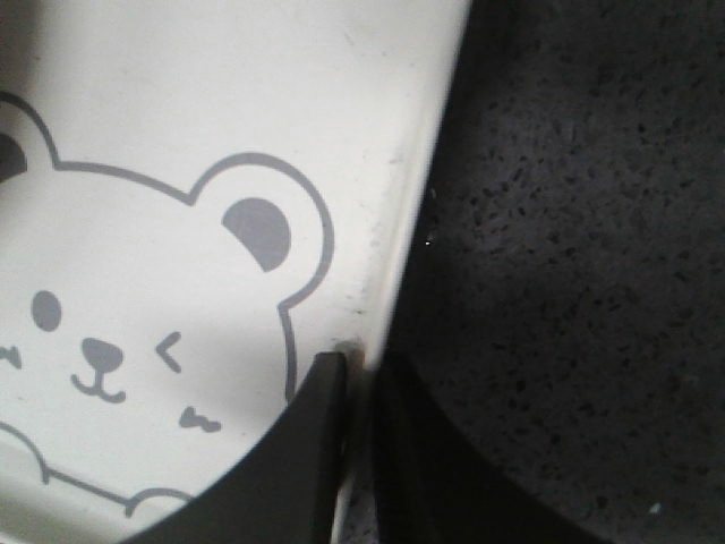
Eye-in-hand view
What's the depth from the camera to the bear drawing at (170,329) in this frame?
5.1 in

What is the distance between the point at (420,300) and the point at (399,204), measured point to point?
1.0 in

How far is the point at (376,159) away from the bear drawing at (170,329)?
2.5 in

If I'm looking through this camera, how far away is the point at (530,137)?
4.5 in

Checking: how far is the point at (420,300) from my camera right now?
5.0 in

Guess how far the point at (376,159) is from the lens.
4.4 in

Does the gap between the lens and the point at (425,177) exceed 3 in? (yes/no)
yes

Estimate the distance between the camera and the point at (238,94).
4.5 in

